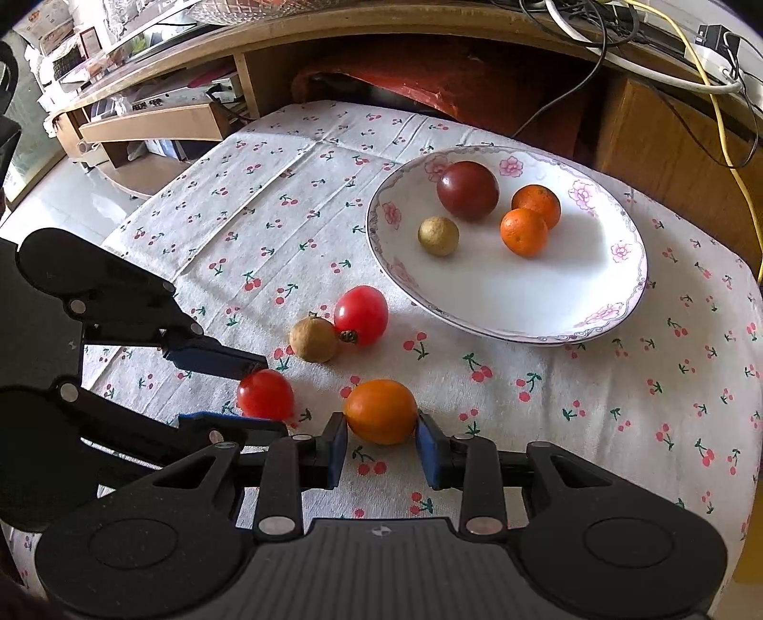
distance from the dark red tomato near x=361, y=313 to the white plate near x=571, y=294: 12.8cm.
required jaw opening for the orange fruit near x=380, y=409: 3.2cm.
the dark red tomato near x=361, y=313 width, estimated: 2.9cm.
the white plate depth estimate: 19.5cm.
